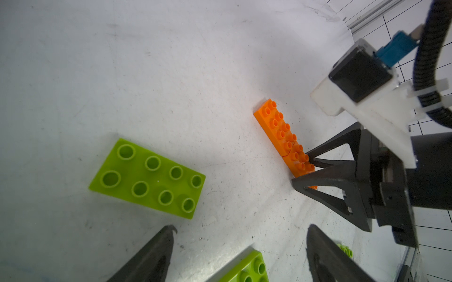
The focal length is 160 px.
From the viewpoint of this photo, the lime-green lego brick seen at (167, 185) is 4.2 inches away.
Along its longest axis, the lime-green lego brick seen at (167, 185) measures 2.5 inches.
